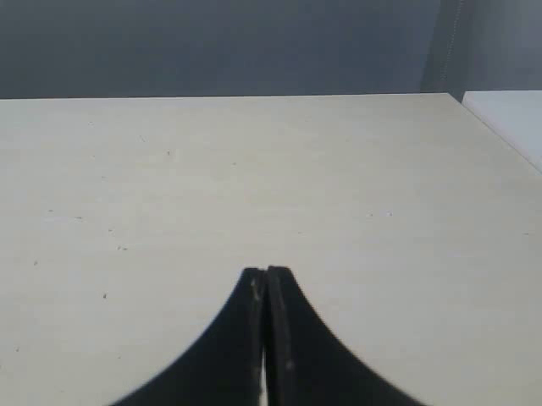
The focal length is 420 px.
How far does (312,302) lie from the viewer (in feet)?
1.08

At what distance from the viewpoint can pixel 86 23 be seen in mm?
777

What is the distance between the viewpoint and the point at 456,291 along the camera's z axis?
1.126 feet

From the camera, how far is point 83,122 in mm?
583

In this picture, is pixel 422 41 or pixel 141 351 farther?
pixel 422 41

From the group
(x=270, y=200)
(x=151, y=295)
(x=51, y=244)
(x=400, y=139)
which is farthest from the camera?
(x=400, y=139)

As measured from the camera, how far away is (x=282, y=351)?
0.251 ft

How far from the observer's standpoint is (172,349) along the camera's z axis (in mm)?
294

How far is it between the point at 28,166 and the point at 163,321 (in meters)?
0.29

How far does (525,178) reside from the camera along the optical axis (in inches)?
18.99

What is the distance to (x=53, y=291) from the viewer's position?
33.6cm

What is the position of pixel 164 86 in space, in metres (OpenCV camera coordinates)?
(-0.216, -0.203, 0.861)

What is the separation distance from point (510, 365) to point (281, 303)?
0.893 ft

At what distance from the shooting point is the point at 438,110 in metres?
0.63

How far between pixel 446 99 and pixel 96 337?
0.60 meters

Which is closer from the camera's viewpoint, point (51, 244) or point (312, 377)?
point (312, 377)

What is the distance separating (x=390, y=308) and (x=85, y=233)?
27.9 cm

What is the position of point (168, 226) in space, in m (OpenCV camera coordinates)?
(-0.098, 0.040, 0.403)

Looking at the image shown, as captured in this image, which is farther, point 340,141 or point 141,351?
point 340,141

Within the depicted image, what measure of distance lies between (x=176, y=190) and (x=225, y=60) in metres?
0.48

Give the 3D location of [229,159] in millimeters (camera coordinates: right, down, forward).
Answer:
(-50, -32, 508)

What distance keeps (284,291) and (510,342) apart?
28.0 centimetres

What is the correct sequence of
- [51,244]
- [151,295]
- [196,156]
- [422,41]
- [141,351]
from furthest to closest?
[422,41]
[196,156]
[51,244]
[151,295]
[141,351]
